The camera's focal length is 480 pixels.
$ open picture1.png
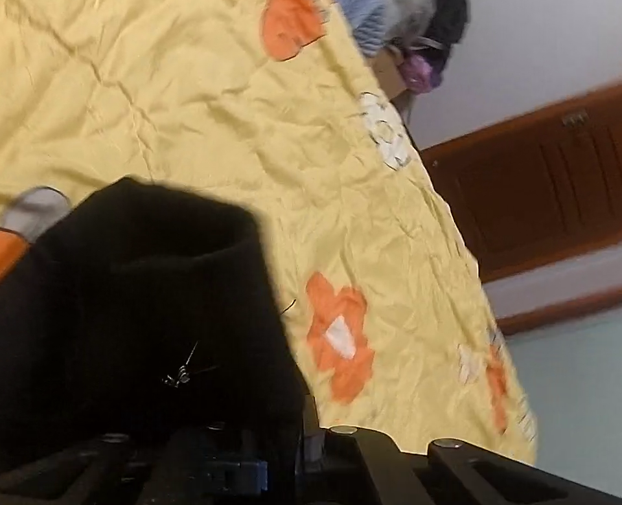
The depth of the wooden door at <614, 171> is two thousand one hundred seventy-seven millimetres.
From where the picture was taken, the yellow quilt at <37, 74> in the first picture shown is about one hundred eighty-seven millimetres away.
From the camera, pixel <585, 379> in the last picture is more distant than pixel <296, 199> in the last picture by nine hundred one millimetres.
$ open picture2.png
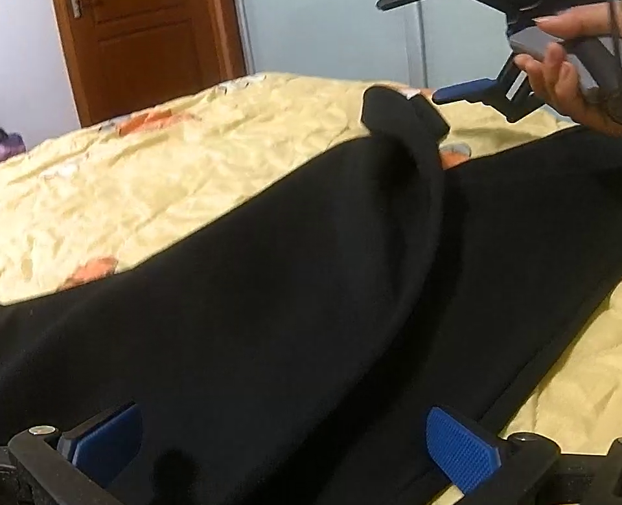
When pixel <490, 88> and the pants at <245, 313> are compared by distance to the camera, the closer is the pants at <245, 313>.
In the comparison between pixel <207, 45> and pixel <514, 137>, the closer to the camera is pixel <514, 137>.
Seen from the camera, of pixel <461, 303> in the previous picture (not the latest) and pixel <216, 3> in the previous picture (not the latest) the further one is pixel <461, 303> in the previous picture (not the latest).
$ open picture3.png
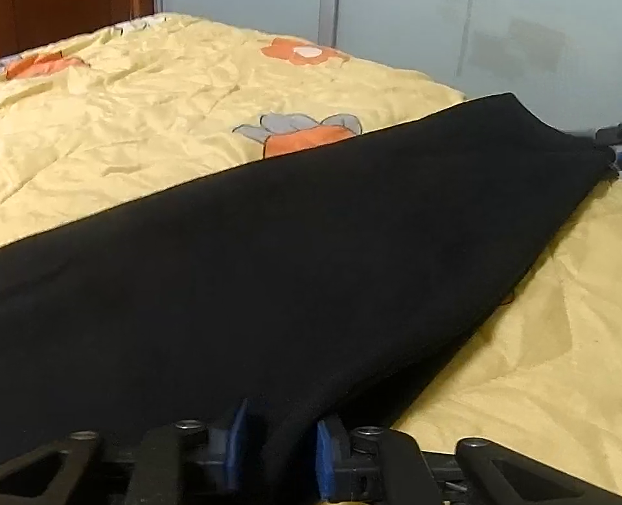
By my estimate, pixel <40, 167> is three hundred millimetres from the camera.
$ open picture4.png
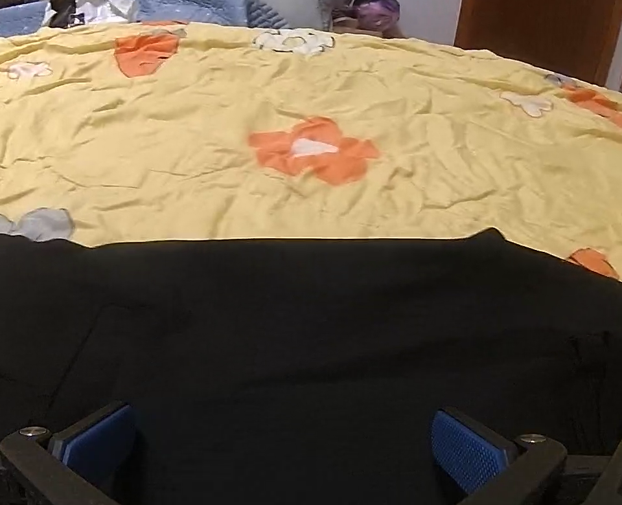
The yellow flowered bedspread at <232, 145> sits three hundred thirty-eight millimetres from the camera.
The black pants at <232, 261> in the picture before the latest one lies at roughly two hundred eight millimetres from the camera.
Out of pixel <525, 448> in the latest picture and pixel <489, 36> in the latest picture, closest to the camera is pixel <525, 448> in the latest picture.
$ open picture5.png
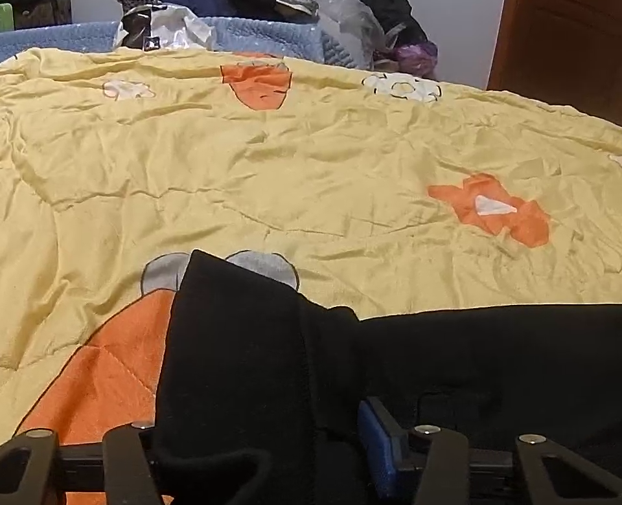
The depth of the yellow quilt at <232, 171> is three hundred thirty-five millimetres.
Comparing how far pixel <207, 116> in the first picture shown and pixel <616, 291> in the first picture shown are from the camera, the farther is pixel <616, 291> in the first picture shown.
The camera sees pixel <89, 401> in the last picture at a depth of one hundred sixty-seven millimetres.
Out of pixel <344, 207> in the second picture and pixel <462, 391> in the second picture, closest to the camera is pixel <462, 391> in the second picture.
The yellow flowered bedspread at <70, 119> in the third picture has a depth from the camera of three hundred sixty-one millimetres.
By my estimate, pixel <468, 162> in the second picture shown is three hundred thirty-nine millimetres from the camera.
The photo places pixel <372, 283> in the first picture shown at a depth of four hundred twelve millimetres.
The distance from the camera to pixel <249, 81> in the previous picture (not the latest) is four hundred forty-six millimetres.
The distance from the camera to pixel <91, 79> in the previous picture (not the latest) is four hundred forty-nine millimetres.
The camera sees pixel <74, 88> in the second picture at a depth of two thousand one hundred forty-five millimetres.
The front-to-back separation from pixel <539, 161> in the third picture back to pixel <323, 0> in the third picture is five hundred forty-two millimetres.
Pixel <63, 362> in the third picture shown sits one hundred sixty-one millimetres from the camera.
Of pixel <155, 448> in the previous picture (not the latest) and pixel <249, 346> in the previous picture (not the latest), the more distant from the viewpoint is pixel <249, 346> in the previous picture (not the latest).
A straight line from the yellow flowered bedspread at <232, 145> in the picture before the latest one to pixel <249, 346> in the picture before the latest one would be one hundred ninety-three millimetres long.
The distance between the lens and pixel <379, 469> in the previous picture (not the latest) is one hundred fifty millimetres.
